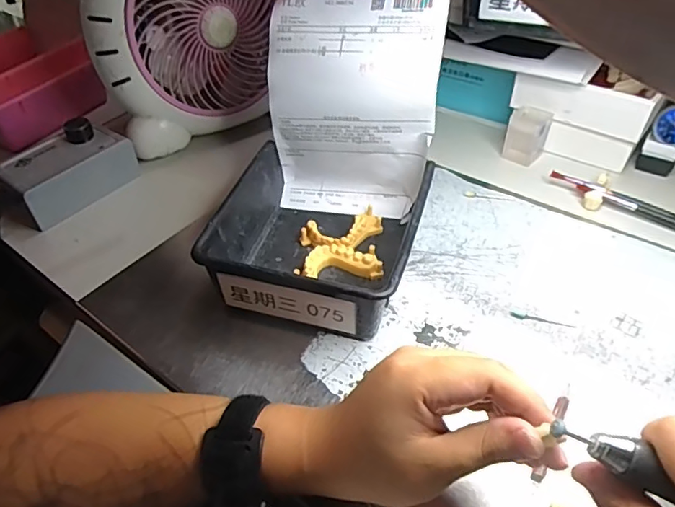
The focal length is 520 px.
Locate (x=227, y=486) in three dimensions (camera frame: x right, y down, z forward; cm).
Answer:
(-6.2, 13.0, 28.0)

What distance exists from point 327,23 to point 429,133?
0.424 ft

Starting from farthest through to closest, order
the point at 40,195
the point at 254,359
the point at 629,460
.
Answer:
the point at 40,195
the point at 254,359
the point at 629,460

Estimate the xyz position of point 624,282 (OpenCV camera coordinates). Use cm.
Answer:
(23.8, 2.6, 45.9)

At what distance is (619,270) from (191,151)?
1.552 feet

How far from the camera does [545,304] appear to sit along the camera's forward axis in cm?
44.5

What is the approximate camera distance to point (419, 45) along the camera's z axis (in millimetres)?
440

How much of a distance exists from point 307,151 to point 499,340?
25.0cm

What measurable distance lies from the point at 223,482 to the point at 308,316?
6.25 inches

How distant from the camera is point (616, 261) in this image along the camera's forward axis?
47.7 centimetres

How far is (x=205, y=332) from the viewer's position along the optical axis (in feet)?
1.411

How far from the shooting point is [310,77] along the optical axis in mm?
470

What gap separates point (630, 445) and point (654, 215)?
34.2 cm

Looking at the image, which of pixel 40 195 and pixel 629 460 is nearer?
pixel 629 460

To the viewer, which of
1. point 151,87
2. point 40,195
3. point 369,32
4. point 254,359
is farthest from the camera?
point 151,87

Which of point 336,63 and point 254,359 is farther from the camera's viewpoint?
point 336,63

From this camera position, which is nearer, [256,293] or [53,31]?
[256,293]

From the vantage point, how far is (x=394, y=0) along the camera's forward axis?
0.450 m

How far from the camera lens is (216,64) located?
2.017 ft

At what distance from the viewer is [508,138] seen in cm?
59.6

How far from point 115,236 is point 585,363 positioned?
442mm

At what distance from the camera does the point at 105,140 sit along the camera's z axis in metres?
0.569

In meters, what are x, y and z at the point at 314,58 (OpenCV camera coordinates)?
(-0.022, -0.169, 0.464)
